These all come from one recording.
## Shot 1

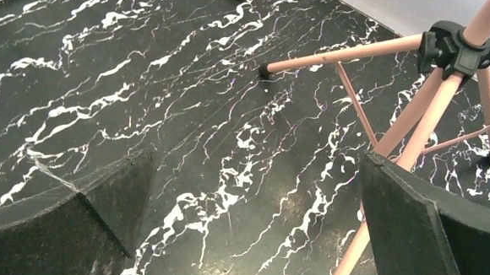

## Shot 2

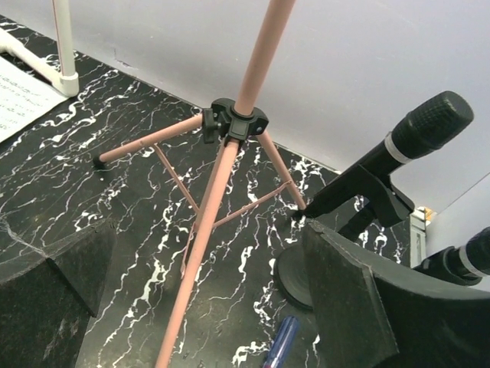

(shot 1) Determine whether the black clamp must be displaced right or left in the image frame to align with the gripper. Left.
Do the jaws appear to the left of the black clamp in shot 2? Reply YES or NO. YES.
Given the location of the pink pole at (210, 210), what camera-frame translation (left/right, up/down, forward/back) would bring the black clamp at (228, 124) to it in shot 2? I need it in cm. 1.9 cm left / 8.6 cm down / 1.0 cm forward.
